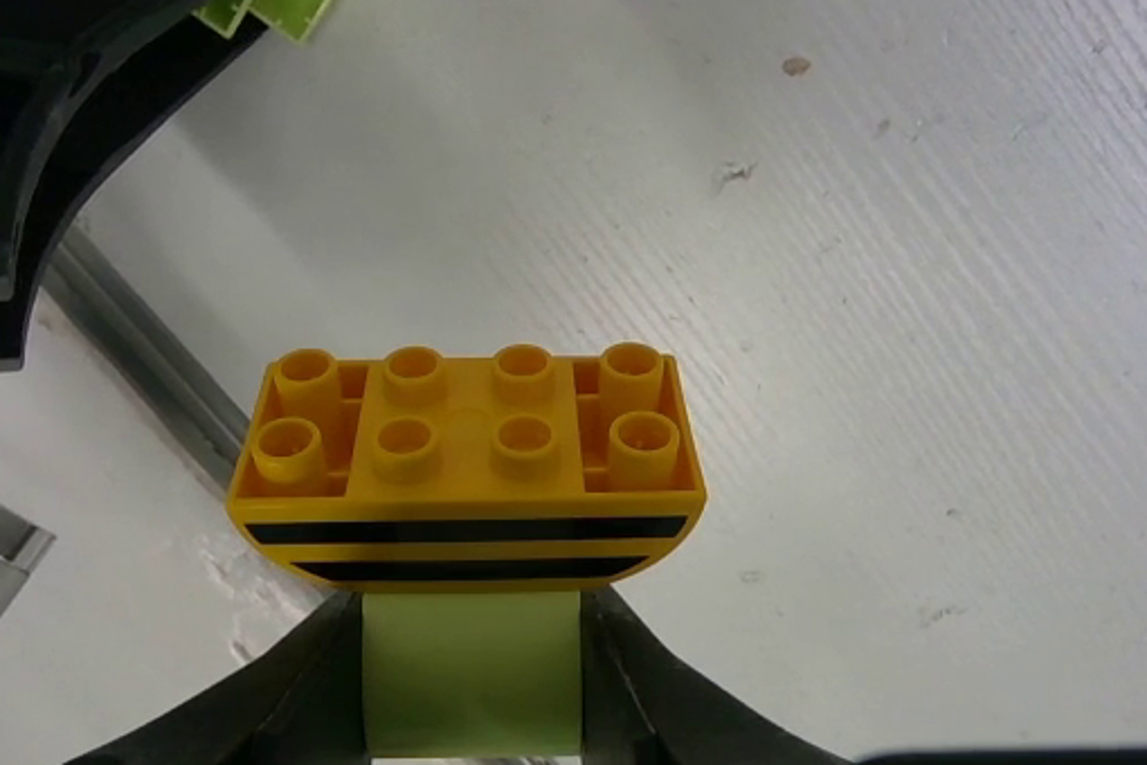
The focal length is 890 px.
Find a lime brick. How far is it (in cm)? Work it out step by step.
Position in the image: (466, 712)
Opposite edges: (472, 595), (472, 757)
Apparent span = 757 - 595 = 162 px
Actual span ~ 2.5 cm
Depth = focal length * actual span / apparent span = 890 * 2.5 / 162 = 13.7 cm
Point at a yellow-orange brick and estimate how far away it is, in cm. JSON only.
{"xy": [473, 460], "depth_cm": 12.2}
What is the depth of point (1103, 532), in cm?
23.0
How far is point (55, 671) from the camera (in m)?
0.445
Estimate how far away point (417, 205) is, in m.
0.254
